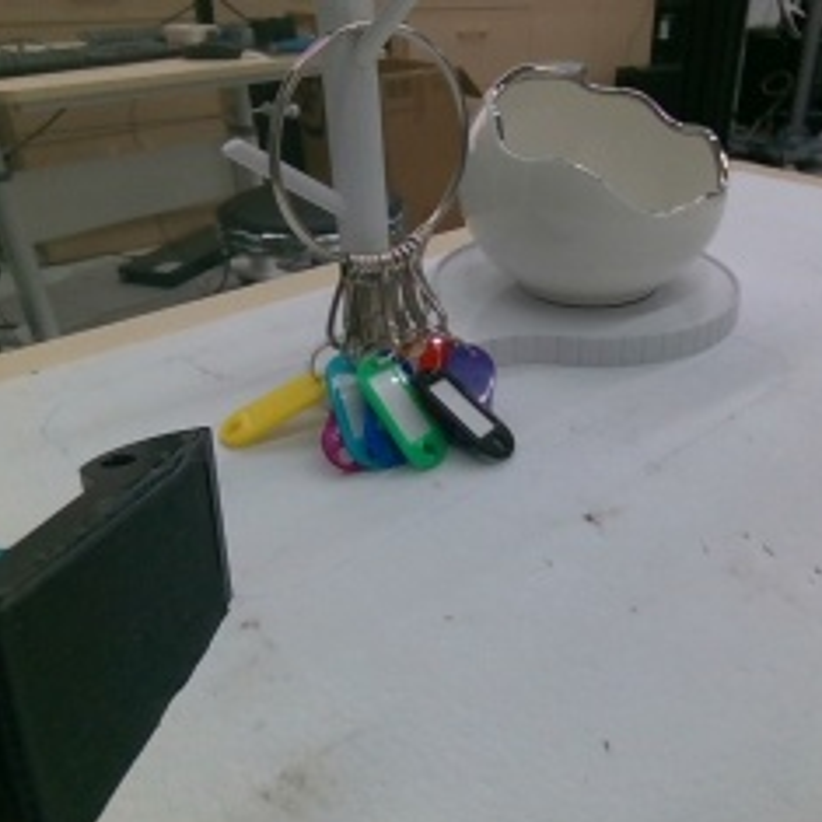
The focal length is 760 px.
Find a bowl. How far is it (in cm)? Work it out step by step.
Pixel: (568, 236)
Edges: (471, 146), (707, 243)
Size in pixels = √((707 - 471)² + (243 - 146)²) = 255 px
True size ≈ 12.1 cm
Distance = focal length × true size / size in pixels = 760 × 12.1 / 255 = 36.1 cm
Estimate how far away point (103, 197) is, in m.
1.674
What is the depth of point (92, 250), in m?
2.191
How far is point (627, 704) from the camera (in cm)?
19.0
